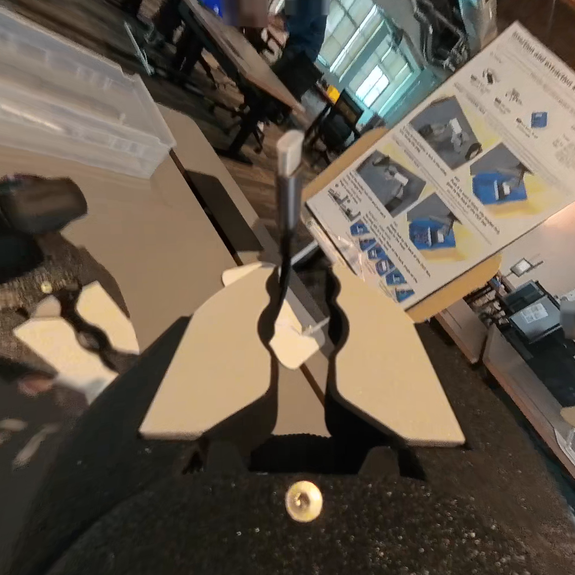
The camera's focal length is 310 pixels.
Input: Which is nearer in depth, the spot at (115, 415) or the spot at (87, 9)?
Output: The spot at (115, 415)
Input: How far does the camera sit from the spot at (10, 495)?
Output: 0.262 m
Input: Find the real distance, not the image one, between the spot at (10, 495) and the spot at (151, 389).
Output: 0.307 m
